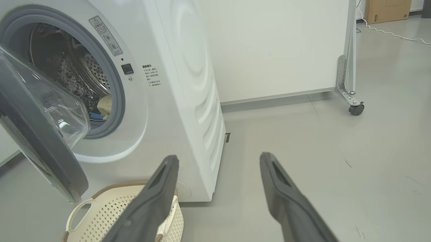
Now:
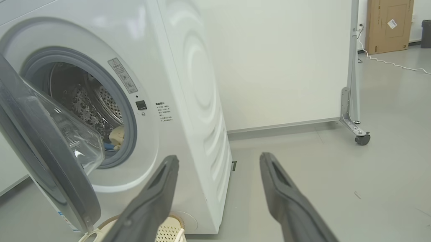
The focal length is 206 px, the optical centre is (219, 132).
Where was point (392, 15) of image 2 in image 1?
out of view
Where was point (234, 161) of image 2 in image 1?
[227, 133]
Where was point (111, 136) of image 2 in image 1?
[99, 106]
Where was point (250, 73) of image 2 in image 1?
[244, 40]
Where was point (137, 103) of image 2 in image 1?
[123, 66]
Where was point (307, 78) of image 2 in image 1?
[303, 46]
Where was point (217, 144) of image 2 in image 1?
[210, 113]
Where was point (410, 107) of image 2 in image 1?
[406, 77]
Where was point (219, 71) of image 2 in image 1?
[211, 38]
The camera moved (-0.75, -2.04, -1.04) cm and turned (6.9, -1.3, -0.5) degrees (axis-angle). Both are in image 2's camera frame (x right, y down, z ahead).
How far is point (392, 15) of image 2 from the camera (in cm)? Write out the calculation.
In image 1: out of view, so can't triangulate
Depth ~ 232.2 cm
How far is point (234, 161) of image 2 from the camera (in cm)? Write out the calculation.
In image 1: (227, 133)
Lens distortion: small
Corrected for the turn = (227, 133) rotated by (-6.9, 1.3, 0.5) degrees = (232, 158)
Parallax in y = 158 - 161 = -3 px, too small to triangulate
Depth ~ 99.6 cm
